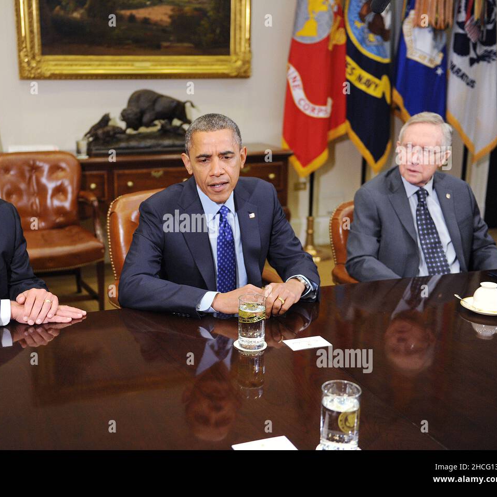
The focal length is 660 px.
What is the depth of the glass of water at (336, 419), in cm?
128.9
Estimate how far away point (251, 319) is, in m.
1.800
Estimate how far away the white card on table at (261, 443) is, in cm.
129.3
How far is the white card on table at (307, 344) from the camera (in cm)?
180.0
